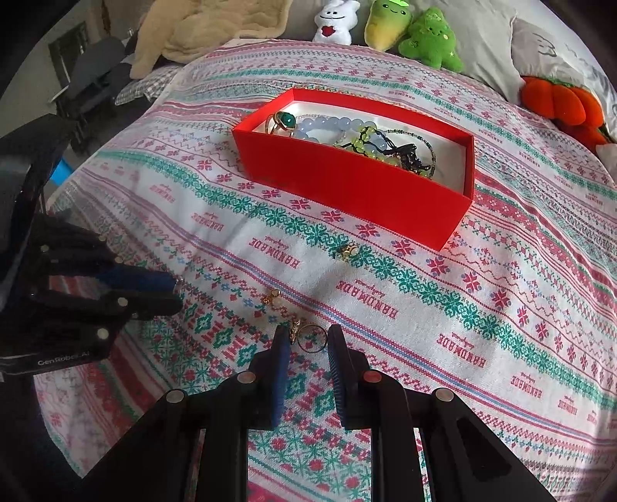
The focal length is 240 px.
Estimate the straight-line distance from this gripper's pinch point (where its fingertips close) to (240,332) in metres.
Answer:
0.044

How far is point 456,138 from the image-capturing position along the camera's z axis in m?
0.149

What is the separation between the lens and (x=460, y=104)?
24.0cm

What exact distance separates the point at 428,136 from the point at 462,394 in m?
0.195

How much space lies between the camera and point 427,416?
0.200ft

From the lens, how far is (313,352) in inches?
5.08

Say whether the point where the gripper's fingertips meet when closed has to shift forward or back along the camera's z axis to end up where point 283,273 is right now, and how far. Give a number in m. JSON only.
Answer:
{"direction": "forward", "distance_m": 0.027}

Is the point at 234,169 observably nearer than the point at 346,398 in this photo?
No

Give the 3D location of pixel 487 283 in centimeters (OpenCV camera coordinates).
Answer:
(13.0, 0.8, 13.8)

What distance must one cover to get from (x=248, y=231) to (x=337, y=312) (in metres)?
0.088

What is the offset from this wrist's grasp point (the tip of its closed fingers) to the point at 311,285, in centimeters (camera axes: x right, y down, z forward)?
(0.0, -2.8, 2.1)

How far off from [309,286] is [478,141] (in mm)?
297

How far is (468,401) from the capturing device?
10.6 centimetres

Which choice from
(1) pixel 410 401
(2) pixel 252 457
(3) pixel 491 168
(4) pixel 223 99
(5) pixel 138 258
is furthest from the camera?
(4) pixel 223 99

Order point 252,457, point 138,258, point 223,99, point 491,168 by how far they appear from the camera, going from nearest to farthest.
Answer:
point 252,457 → point 138,258 → point 491,168 → point 223,99

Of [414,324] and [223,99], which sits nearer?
[414,324]

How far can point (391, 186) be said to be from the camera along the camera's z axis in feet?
0.439

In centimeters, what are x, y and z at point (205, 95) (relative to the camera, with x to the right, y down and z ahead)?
(-18.3, -31.0, 30.6)

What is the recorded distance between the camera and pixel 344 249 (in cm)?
15.9

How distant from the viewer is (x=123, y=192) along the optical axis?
206 mm

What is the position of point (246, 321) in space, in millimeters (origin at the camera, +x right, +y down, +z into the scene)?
(-39, 31, 140)

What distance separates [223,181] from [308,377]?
18.4 centimetres

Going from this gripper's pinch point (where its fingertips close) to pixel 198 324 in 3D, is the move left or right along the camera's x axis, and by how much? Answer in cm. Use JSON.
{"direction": "left", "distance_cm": 7.2}

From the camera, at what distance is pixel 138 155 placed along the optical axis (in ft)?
0.704

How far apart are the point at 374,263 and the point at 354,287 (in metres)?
0.022

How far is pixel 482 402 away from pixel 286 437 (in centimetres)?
12.1

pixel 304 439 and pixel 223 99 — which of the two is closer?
pixel 304 439
